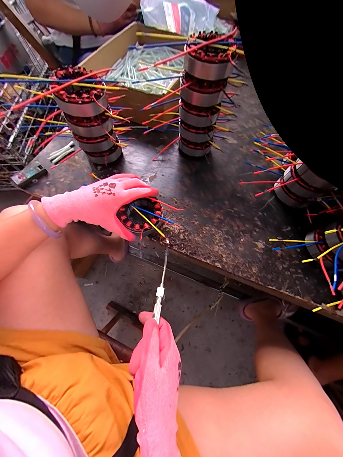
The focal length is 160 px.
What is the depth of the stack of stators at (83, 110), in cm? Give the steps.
Endpoints: (65, 67), (112, 162)
Physical span: about 21.8 cm
Span in pixels = sqrt((112 - 65)^2 + (162 - 67)^2) = 106 px
Distance from the camera = focal length * physical span / span in pixels = 160 * 21.8 / 106 = 32.9 cm
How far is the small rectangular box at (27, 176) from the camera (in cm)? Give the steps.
Endpoints: (13, 183), (43, 167)
Physical span: about 7.9 cm
Span in pixels = sqrt((43 - 13)^2 + (183 - 167)^2) = 34 px
Distance from the camera = focal length * physical span / span in pixels = 160 * 7.9 / 34 = 37.2 cm
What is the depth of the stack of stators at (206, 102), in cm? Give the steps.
Endpoints: (212, 31), (195, 157)
Physical span: about 27.7 cm
Span in pixels = sqrt((212 - 195)^2 + (157 - 31)^2) = 127 px
Distance from the camera = focal length * physical span / span in pixels = 160 * 27.7 / 127 = 34.9 cm
